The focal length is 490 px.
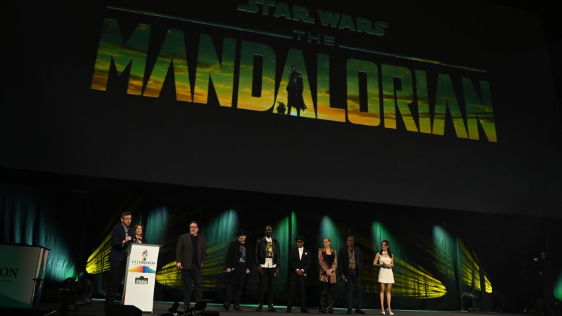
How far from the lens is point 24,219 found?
7.68m

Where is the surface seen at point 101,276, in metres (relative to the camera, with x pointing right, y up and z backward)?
(-2.95, -1.94, -8.05)

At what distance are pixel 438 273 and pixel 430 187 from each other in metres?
2.44

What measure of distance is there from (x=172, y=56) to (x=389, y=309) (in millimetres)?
5128

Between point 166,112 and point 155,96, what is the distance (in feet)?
0.93

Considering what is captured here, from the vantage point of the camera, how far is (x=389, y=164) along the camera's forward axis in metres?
8.06

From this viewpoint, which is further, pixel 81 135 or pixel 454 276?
pixel 454 276

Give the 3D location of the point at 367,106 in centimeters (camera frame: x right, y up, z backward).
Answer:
(147, 87, -830)

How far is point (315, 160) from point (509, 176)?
350 cm

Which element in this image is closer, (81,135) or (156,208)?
(81,135)

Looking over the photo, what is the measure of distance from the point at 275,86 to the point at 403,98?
2.29m

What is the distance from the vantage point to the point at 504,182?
8.41 m

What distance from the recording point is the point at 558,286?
9273mm

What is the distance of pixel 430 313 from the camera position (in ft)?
28.7

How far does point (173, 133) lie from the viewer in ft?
23.9

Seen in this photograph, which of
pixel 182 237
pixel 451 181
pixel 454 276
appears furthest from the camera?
pixel 454 276

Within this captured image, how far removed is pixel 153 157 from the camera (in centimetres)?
710

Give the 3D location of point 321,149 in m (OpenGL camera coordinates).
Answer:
(0.64, 0.14, -7.82)

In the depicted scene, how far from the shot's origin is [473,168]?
27.5ft

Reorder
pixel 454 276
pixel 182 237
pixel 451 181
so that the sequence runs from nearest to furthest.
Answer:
pixel 182 237
pixel 451 181
pixel 454 276

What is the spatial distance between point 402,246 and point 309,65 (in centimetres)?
403

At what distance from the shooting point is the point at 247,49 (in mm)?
7977

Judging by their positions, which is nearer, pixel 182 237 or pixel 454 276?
pixel 182 237
